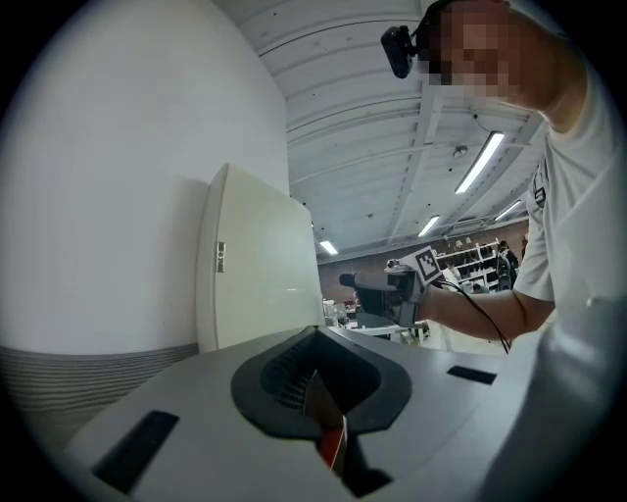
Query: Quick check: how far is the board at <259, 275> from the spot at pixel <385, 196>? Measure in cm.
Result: 290.5 cm
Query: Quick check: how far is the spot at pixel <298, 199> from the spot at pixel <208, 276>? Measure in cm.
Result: 240.4 cm
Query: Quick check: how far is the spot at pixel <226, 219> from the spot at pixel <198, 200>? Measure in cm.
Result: 10.4 cm
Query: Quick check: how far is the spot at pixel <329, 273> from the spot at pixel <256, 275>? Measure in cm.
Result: 450.4 cm
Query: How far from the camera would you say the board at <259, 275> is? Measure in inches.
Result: 7.8 in
